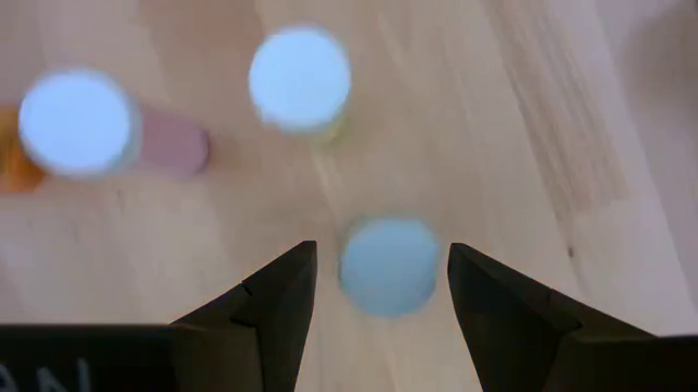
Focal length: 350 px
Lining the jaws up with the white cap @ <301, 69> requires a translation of 2 cm to the left and 6 cm up.
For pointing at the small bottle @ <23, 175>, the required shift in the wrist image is up.
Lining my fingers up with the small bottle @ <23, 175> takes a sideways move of 15 cm to the left.
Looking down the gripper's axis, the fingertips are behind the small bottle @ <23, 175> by 5 cm.
